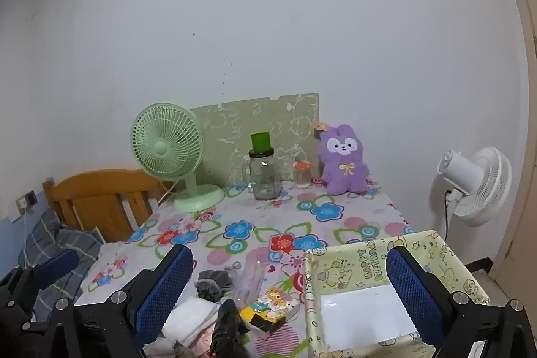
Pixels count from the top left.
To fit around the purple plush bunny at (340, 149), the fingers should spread 0.117 m.
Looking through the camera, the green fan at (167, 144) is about 0.521 m away.
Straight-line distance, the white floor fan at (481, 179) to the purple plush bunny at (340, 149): 0.496 m.
